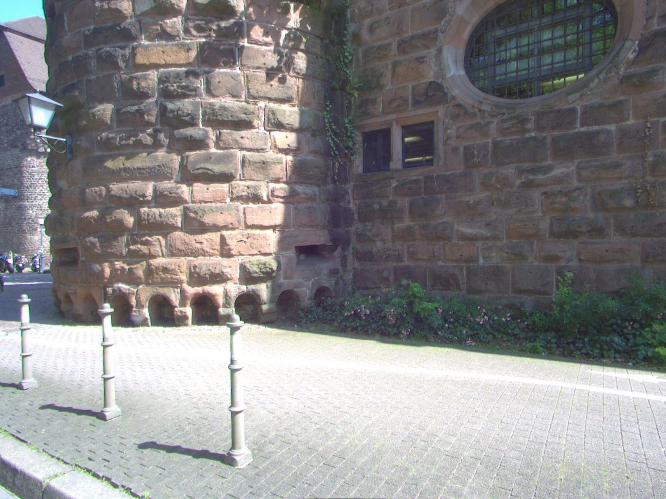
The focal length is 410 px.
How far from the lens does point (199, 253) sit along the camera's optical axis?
22.4 feet

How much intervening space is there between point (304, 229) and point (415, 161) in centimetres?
241

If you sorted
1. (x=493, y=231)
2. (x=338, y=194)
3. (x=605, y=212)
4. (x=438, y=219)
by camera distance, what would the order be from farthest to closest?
1. (x=338, y=194)
2. (x=438, y=219)
3. (x=493, y=231)
4. (x=605, y=212)

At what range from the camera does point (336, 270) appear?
781 centimetres

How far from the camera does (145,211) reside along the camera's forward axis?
22.3 ft

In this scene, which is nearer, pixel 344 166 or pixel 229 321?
pixel 229 321

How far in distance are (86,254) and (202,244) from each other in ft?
6.88

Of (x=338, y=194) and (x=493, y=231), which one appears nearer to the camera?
(x=493, y=231)

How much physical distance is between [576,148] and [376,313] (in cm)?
387

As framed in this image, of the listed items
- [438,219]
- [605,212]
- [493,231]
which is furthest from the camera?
[438,219]

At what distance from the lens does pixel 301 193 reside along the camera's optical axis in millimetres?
7283

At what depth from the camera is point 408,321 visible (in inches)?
247

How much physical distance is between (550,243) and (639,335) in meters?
1.83

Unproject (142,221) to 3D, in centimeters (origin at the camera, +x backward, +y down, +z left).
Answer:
(-683, -44, 314)

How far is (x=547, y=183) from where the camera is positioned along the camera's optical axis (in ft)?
20.5

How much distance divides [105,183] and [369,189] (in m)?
4.63

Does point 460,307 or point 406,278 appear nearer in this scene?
point 460,307

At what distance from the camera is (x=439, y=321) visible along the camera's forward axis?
6065 millimetres

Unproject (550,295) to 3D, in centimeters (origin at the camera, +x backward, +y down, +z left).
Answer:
(-625, 69, -339)

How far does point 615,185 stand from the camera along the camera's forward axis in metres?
5.82

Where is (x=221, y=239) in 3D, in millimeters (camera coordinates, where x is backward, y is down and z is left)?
(-6892, -165, 1868)

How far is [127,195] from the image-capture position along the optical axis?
686cm

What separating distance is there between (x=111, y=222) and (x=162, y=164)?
4.26 feet
